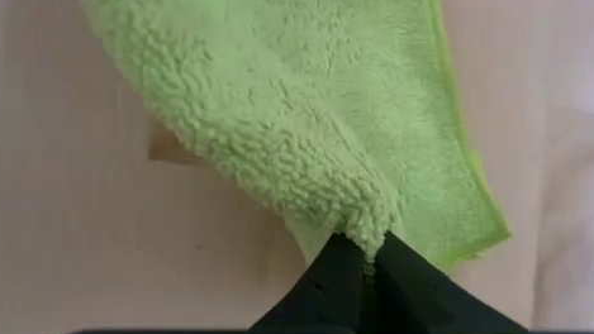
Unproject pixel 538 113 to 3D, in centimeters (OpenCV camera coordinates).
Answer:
(12.7, -2.8, 20.8)

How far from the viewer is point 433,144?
0.175 m

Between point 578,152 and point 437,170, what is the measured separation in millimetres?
104

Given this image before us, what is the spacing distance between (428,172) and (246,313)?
0.094 m

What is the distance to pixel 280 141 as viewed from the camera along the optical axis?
9.6 cm

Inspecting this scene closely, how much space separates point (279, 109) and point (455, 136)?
0.109m

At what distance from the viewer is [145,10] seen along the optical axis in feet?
0.295

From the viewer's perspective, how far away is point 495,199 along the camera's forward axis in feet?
0.647

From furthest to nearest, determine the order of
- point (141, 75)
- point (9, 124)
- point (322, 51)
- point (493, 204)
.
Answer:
point (493, 204) → point (322, 51) → point (9, 124) → point (141, 75)

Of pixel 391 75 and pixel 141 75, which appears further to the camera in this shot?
pixel 391 75

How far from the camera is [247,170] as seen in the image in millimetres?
97

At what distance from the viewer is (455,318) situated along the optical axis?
0.196 ft

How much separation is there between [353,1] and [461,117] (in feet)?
0.226

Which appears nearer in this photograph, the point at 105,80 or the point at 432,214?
the point at 105,80

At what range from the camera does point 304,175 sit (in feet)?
0.313

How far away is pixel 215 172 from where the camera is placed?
0.513ft

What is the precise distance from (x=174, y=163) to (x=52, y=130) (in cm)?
3.9

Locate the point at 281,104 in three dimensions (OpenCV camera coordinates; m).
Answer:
(-0.003, -0.015, 0.100)

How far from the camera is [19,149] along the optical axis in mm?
138

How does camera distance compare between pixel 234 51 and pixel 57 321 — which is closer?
pixel 234 51

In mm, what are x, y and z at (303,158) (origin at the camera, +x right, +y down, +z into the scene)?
(2, -2, 95)

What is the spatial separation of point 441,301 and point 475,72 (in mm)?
161

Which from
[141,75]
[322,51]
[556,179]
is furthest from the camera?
[556,179]
